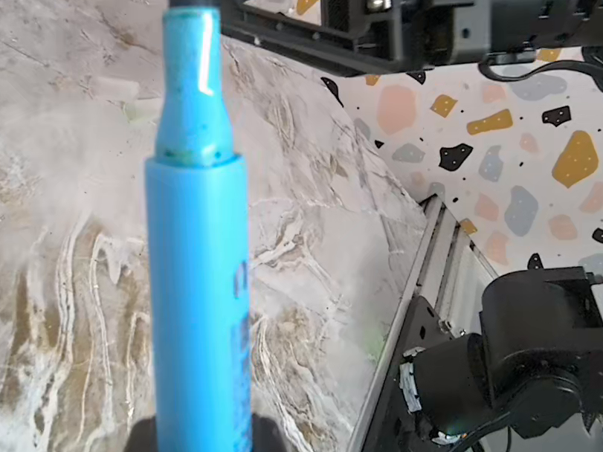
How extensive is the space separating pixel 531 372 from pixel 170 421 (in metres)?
0.35

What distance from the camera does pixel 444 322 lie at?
0.55 meters

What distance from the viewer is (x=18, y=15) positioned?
312mm

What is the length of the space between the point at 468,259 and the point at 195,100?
676 millimetres

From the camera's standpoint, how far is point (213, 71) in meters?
0.06

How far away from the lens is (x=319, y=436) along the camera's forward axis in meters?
0.36

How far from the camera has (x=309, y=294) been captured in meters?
0.42

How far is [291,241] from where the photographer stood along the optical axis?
1.425ft

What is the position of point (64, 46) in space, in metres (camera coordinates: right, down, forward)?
(-0.174, -0.122, 0.333)

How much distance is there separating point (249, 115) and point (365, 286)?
183 mm

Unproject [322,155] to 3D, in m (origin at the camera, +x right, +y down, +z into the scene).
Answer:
(0.018, -0.071, 0.539)

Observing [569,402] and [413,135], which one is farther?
[413,135]

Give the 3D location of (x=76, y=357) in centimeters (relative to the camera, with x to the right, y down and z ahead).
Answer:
(-11.8, 6.4, 25.3)

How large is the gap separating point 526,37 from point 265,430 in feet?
0.69

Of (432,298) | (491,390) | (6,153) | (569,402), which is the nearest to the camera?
(6,153)

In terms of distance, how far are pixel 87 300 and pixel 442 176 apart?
54.4 cm

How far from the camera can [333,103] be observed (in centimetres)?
62.3

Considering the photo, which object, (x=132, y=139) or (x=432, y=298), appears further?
(x=432, y=298)

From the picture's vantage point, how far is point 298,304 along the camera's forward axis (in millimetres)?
404

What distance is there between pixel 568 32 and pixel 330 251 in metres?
0.28

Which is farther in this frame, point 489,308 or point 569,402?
point 489,308

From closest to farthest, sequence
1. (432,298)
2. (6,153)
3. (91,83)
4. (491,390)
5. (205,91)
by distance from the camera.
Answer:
(205,91) < (6,153) < (91,83) < (491,390) < (432,298)

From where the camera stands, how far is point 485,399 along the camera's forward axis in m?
0.40
